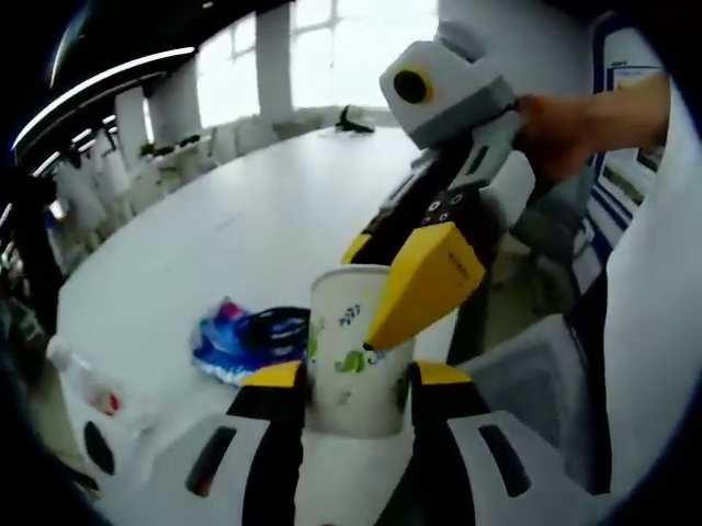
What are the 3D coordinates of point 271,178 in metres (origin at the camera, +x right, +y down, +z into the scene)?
(-0.322, -0.314, 0.779)

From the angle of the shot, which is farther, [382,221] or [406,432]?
[406,432]

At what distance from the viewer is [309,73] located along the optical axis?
2.082 m

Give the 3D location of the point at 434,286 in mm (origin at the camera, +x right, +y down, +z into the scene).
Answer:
(27, 8, 78)

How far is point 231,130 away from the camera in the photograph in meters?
2.507

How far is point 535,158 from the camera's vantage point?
103 mm

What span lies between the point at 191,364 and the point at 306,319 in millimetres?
194

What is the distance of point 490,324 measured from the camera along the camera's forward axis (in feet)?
3.947

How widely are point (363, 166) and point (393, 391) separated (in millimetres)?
866

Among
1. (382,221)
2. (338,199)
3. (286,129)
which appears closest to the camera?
(382,221)

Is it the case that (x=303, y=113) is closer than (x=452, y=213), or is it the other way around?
(x=452, y=213)

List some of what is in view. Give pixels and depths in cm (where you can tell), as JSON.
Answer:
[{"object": "coiled black cable", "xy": [274, 326]}, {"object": "white printed paper cup", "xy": [357, 351], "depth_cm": 9.2}, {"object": "blue plastic packet", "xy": [225, 340], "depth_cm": 25.5}]

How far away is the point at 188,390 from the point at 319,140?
4.608 ft

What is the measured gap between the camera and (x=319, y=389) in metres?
0.095

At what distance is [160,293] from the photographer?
346 millimetres

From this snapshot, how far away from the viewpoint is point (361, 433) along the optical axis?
0.083m

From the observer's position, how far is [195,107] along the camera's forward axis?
114.39 inches

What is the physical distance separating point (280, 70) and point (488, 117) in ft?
10.894
